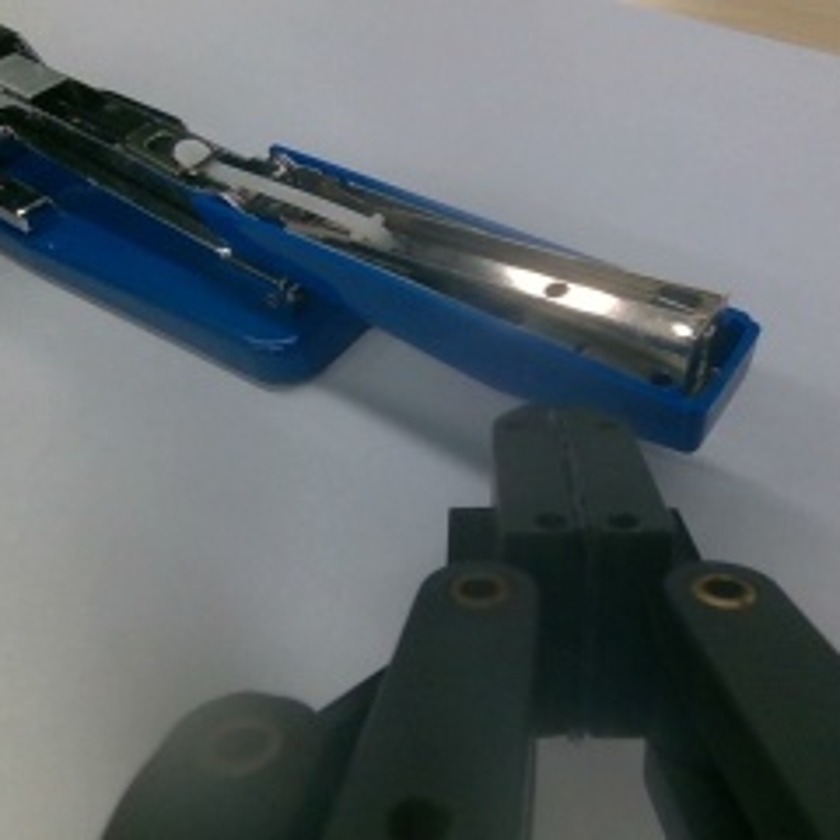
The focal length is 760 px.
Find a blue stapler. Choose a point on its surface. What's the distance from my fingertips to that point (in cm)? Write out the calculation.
Where the fingertips would meet: pixel (545, 463), depth ≈ 11.2 cm
Blue stapler: pixel (260, 253), depth ≈ 15.8 cm
Forward = object depth − fingertip depth = 15.8 − 11.2 = 4.6 cm
Right of the fingertips ≈ -5.5 cm
Down from the fingertips ≈ -4.1 cm
Total distance = √(forward² + right² + down²) = √(4.6² + (-5.5)² + (-4.1)²) = 8.3 cm
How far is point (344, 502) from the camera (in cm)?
14.6
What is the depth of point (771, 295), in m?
0.179
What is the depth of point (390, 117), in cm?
23.7
